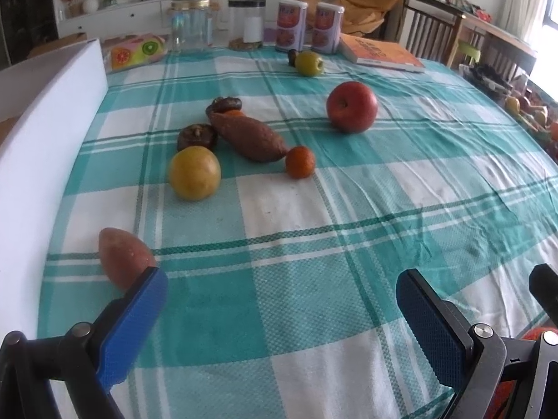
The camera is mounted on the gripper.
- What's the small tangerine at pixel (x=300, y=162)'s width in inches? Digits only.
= 1.2
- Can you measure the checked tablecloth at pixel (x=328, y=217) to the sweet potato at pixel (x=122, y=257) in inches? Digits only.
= 7.0
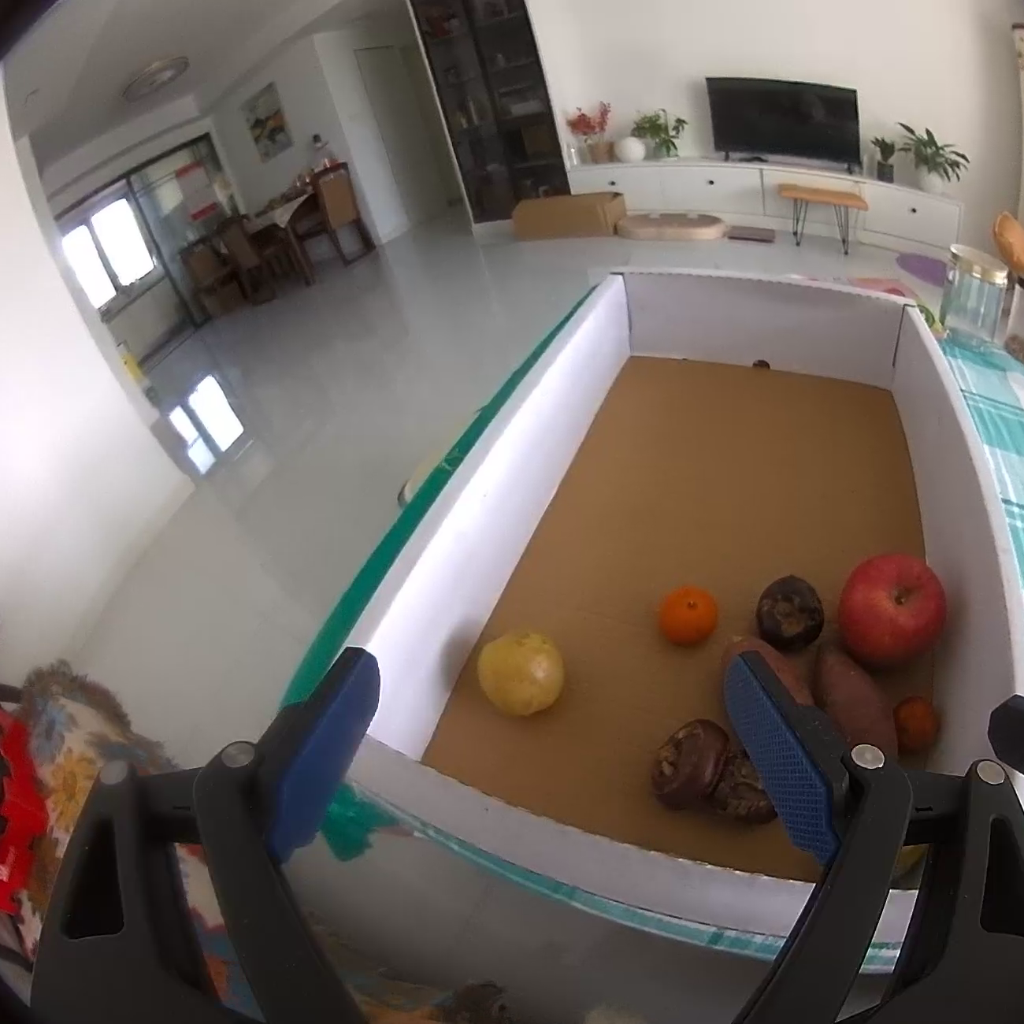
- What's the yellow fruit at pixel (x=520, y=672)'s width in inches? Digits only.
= 2.0
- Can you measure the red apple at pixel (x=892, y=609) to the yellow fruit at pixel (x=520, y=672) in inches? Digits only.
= 7.9
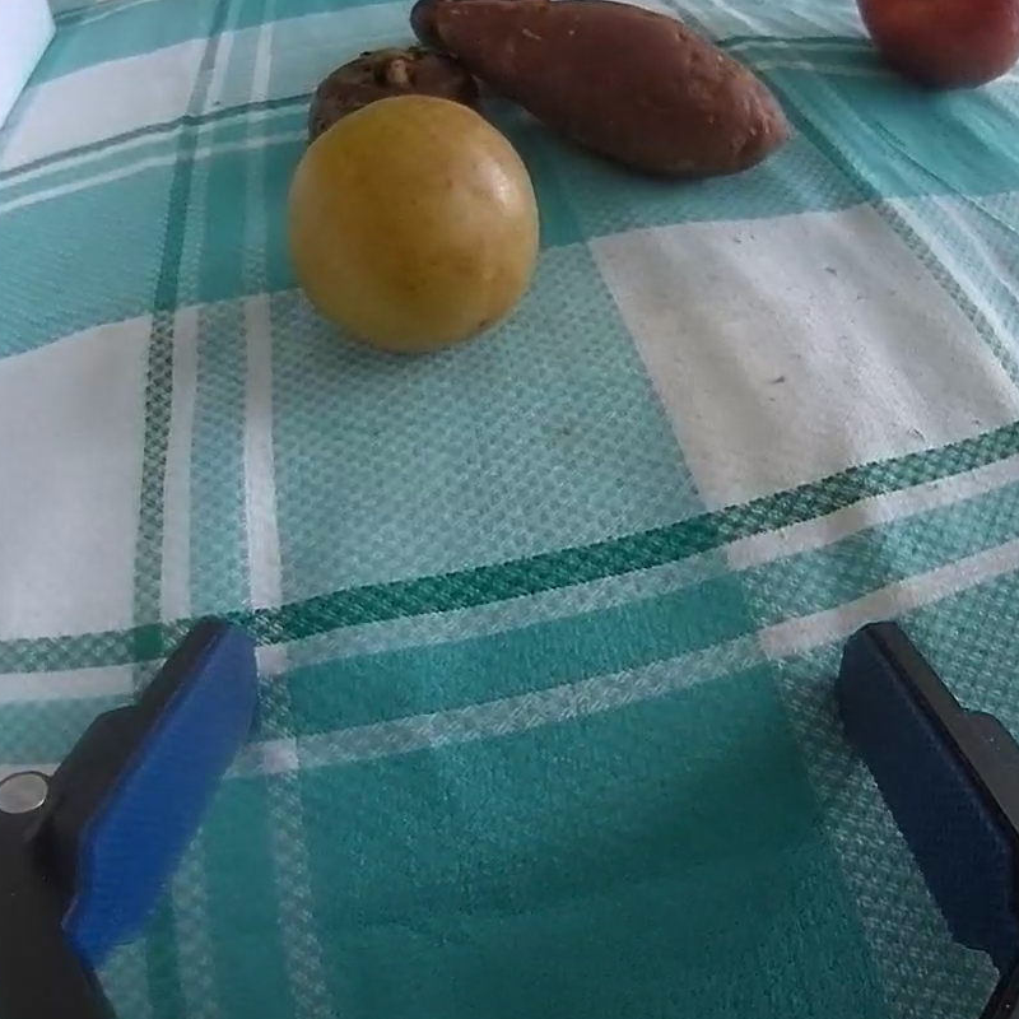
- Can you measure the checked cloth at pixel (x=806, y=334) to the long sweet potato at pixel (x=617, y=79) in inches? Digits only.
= 3.0
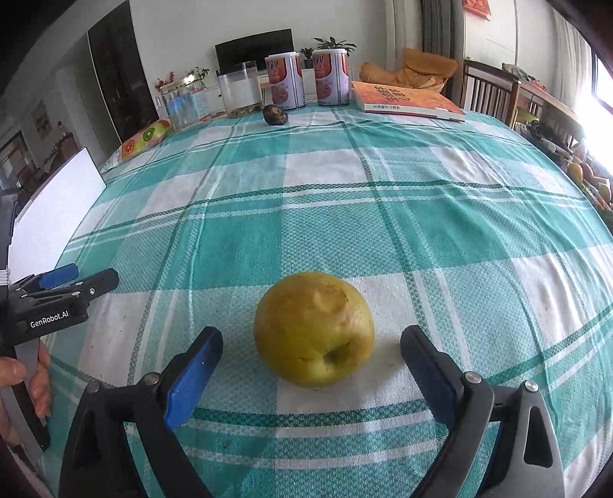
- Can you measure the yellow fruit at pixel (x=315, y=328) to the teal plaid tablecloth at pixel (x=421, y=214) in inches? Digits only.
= 5.5
